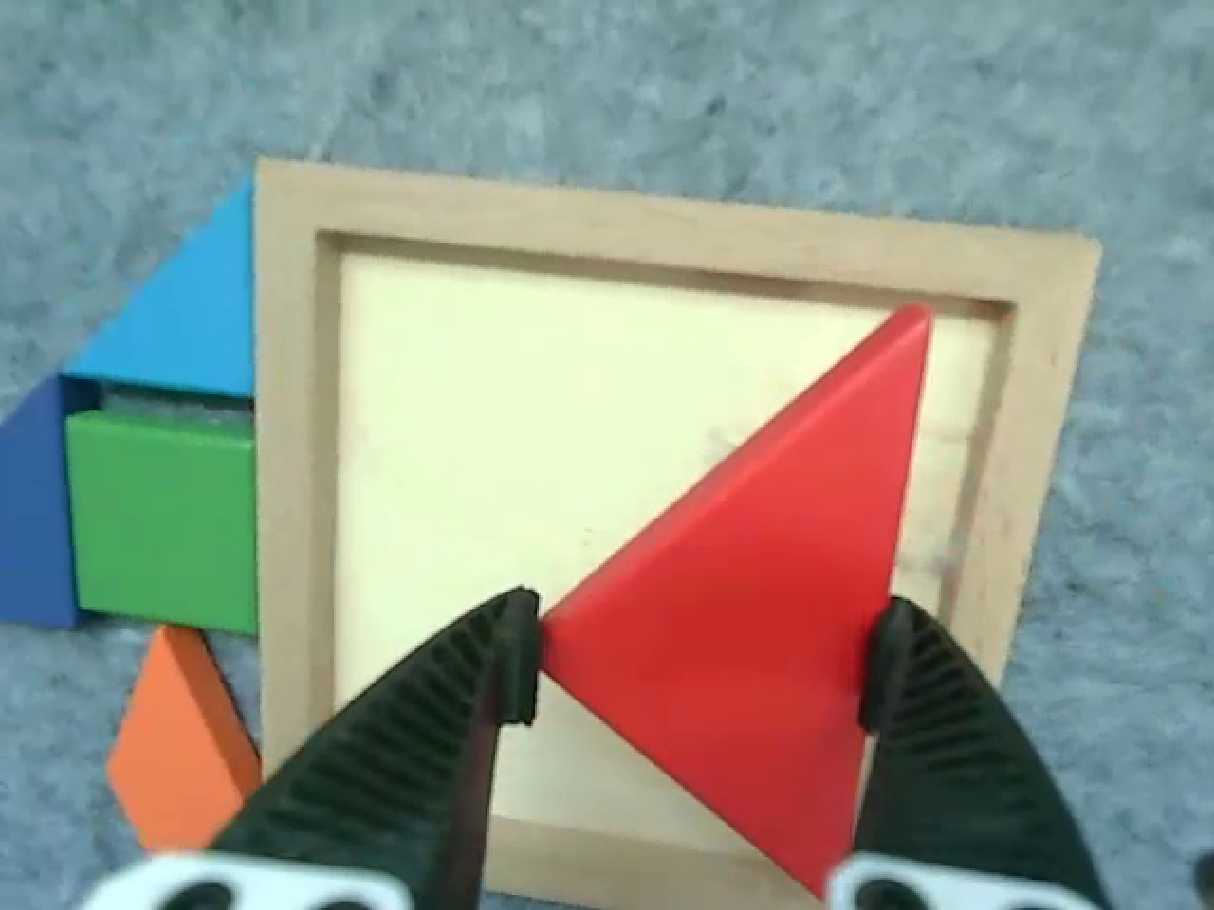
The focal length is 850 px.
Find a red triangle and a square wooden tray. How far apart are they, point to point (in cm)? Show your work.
Red triangle: at (778, 531), depth ~ 11.3 cm
Square wooden tray: at (666, 215), depth ~ 12.1 cm
Offset across the image ~ 4.6 cm
Depth offset = 12.1 - 11.3 = 0.8 cm
Straight-line distance = sqrt(offset across the image**2 + depth offset**2) = sqrt(4.6**2 + 0.8**2) = 4.7 cm
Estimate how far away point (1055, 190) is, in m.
0.121
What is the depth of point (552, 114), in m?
0.128
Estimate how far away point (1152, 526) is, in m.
0.130
